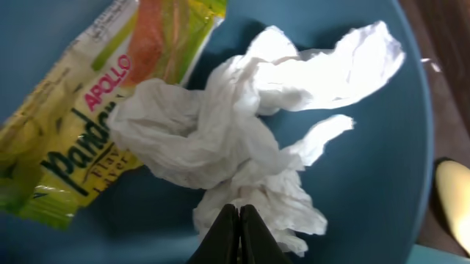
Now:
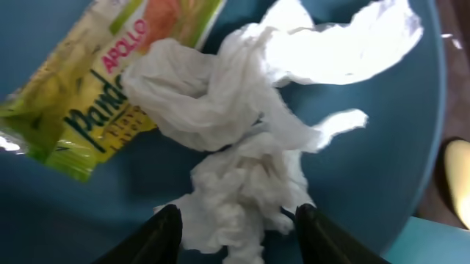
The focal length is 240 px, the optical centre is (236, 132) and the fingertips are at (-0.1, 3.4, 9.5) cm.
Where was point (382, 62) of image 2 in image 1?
[368, 85]
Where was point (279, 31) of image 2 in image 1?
[265, 62]
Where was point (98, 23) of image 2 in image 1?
[79, 61]
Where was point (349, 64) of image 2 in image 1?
[337, 89]
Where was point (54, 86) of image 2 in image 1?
[31, 131]
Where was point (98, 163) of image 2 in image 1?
[80, 207]
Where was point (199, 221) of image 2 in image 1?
out of view
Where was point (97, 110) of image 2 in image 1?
[79, 150]
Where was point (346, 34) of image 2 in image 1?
[331, 61]
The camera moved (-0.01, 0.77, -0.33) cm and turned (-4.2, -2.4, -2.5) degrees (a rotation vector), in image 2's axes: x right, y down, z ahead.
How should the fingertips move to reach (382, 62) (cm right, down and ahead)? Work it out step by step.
Same point in image 1: (368, 85)
Lens distortion: small
Without the rotation = (368, 85) rotated by (4.2, 2.4, 2.5) degrees = (386, 71)
Parallax in y = 71 - 62 = 9 px, too small to triangulate
Depth ≈ 9.9 cm
Right of the camera = (x - centre x) · depth / focal length = (382 - 236) · 9.9 / 240 = 6.0 cm
Down from the camera = (y - centre y) · depth / focal length = (62 - 132) · 9.9 / 240 = -2.9 cm
Offset = (right, down, depth) - fingertips = (6.0, -2.9, 9.9) - (-0.1, 3.4, 9.5) = (6.1, -6.3, 0.4) cm
Would closing now pinch that exact spot? no
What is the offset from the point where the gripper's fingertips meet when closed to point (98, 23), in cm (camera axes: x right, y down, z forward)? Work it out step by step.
Same point in image 1: (79, 61)
Lens distortion: small
Without the rotation = (79, 61) rotated by (4.2, 2.4, 2.5) degrees = (93, 37)
Parallax in y = 37 - 23 = 14 px
Pixels from centre = 37 - 132 = -95 px
Depth = (focal length · move down - pixels from centre · move ahead) / parallax = (240 · 0.77 - (-95) · (-0.33)) / 14 = (184.8 - 31.35) / 14 = 153.45 / 14 = 11.0 cm
Right of the camera ≈ -6.5 cm
Down from the camera ≈ -5.1 cm
Offset = (right, down, depth) - fingertips = (-6.5, -5.1, 11.0) - (-0.1, 3.4, 9.5) = (-6.4, -8.5, 1.5) cm
Would closing now pinch that exact spot? no
